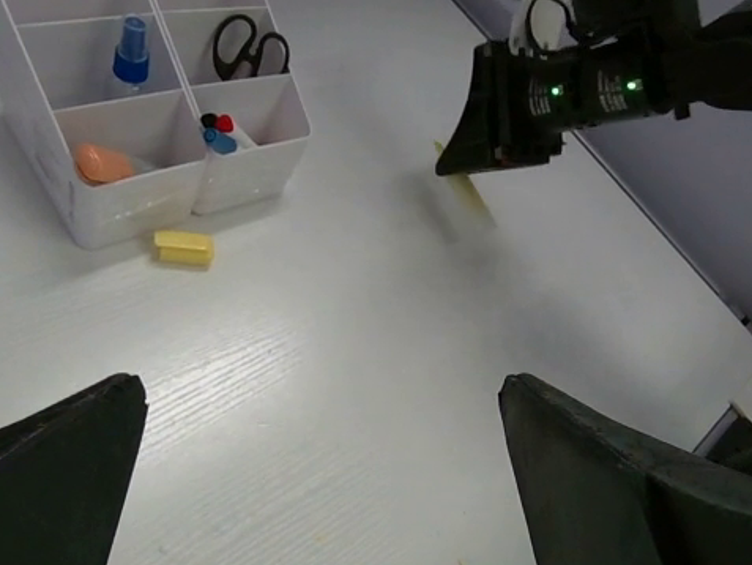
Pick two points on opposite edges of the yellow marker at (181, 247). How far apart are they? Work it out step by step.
True size ≈ 4.2 cm
Edges: (155, 244), (213, 252)
Size in pixels = √((213 − 155)² + (252 − 244)²) = 59 px
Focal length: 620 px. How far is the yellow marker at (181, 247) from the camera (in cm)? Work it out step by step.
Distance = focal length × true size / size in pixels = 620 × 4.2 / 59 = 44.1 cm
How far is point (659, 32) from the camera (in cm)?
38.9
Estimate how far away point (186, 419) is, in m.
0.408
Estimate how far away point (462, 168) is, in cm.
55.2
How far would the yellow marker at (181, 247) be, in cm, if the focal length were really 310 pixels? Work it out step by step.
Distance = focal length × true size / size in pixels = 310 × 4.2 / 59 = 22.1 cm
